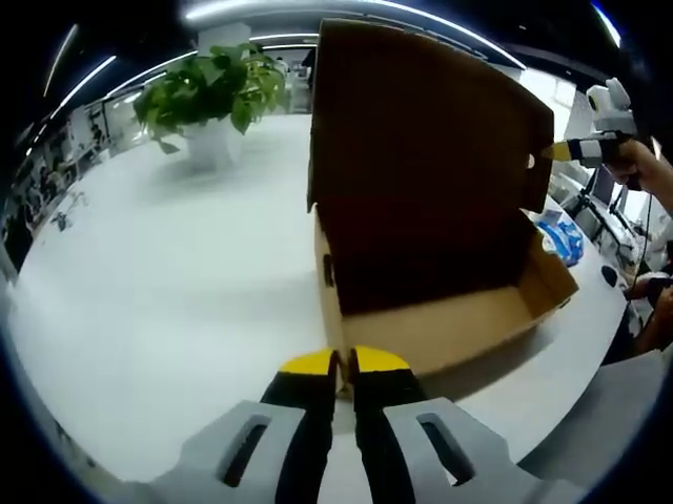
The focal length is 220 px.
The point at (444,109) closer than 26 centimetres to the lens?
yes
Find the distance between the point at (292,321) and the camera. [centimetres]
20.8 centimetres
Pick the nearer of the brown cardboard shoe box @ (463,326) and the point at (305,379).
the point at (305,379)
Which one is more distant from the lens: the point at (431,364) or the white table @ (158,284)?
the white table @ (158,284)
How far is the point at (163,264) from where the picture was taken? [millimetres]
235 millimetres
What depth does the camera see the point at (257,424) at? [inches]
2.0 inches
